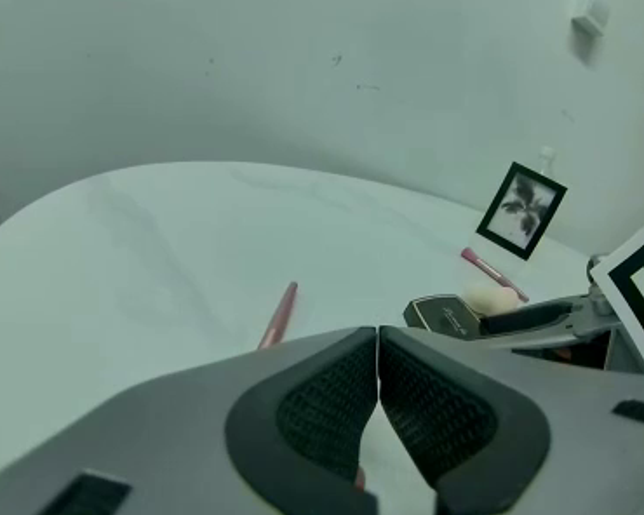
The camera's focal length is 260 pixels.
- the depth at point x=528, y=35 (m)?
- The depth is 0.332 metres.
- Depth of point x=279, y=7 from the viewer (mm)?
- Roughly 363 millimetres.
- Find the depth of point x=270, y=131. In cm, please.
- Roughly 50.9 centimetres.
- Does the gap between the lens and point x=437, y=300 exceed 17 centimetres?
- yes
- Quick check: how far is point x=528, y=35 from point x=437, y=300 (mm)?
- 623 millimetres
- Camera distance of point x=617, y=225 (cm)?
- I'd estimate 61.0 centimetres.
